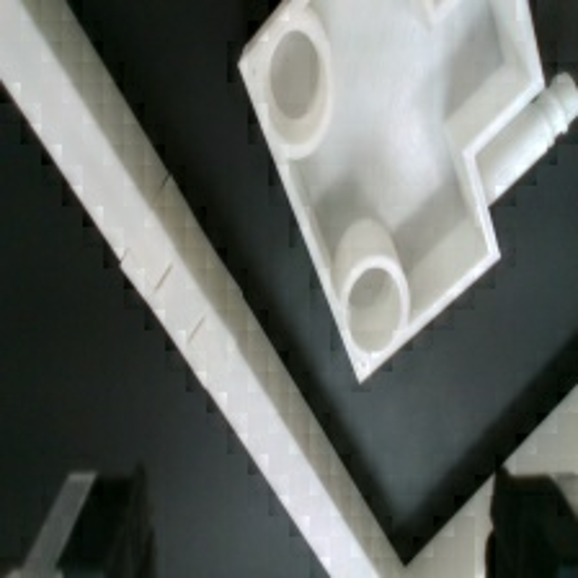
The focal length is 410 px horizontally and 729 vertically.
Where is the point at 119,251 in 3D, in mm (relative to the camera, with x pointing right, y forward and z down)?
(-76, 180, -8)

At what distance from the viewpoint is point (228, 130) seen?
198 mm

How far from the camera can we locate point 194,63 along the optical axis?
19.0 centimetres

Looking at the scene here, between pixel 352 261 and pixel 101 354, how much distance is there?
0.14 meters

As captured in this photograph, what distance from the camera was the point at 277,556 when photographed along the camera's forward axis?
0.27m

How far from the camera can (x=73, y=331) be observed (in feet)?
0.73

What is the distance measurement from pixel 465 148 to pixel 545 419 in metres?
0.13

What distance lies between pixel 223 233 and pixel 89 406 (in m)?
0.10

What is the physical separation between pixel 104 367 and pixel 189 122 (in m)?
0.10

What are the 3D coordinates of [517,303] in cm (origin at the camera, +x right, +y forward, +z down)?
(12.2, 22.2, 0.6)

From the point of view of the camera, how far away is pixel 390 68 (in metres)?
0.19

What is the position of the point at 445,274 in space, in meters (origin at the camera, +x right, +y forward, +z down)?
(0.072, 0.193, -0.003)

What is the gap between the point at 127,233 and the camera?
178mm

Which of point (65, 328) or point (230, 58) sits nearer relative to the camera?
point (230, 58)

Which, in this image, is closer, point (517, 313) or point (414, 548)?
point (517, 313)

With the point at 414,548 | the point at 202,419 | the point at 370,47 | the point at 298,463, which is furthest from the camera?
the point at 414,548

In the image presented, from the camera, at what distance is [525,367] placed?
232 millimetres

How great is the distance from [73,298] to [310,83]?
0.14m

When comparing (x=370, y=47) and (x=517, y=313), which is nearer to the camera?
(x=370, y=47)

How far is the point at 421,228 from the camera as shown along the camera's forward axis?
0.678 ft

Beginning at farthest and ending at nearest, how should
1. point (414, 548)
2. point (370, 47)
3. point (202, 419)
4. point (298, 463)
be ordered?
point (414, 548)
point (202, 419)
point (298, 463)
point (370, 47)

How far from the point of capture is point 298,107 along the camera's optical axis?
0.625ft

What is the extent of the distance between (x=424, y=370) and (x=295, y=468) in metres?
0.08
